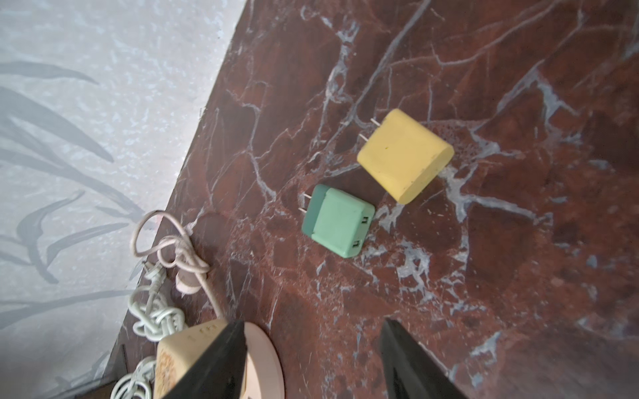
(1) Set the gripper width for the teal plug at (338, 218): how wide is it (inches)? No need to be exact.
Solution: About 2 in.
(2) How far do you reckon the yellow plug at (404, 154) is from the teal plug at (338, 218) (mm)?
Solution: About 60 mm.
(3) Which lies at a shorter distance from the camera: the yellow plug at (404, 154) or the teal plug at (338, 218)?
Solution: The yellow plug.
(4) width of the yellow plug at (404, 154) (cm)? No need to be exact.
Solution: About 5 cm.
